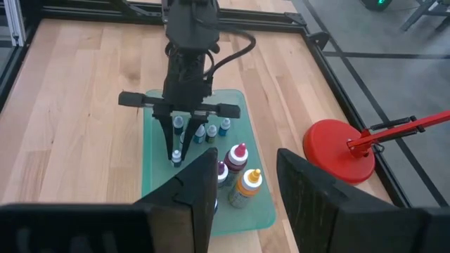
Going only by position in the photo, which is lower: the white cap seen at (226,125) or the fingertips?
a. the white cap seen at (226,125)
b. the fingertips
b
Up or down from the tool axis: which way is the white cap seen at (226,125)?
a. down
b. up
a
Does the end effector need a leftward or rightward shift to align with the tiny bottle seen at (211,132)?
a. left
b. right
a
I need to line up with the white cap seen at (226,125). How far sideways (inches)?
0.3 inches left
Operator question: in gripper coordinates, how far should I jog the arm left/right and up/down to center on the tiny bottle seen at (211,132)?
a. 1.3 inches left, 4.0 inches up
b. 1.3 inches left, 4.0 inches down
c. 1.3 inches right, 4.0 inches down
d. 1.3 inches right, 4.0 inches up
b
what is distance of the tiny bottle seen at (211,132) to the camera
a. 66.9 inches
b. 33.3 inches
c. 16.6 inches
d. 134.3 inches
c
